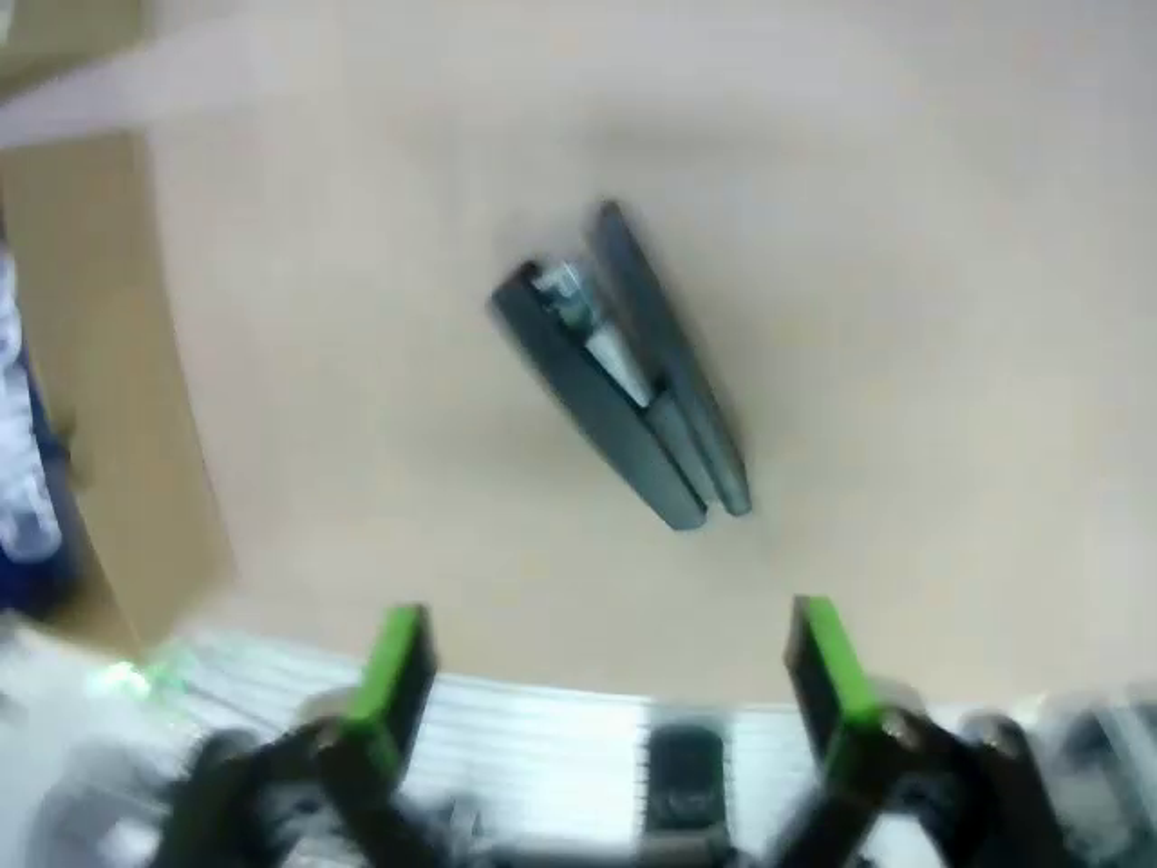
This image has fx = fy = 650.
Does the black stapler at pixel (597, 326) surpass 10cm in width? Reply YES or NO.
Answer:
NO
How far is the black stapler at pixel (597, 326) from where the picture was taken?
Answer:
217mm
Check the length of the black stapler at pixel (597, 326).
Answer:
108mm
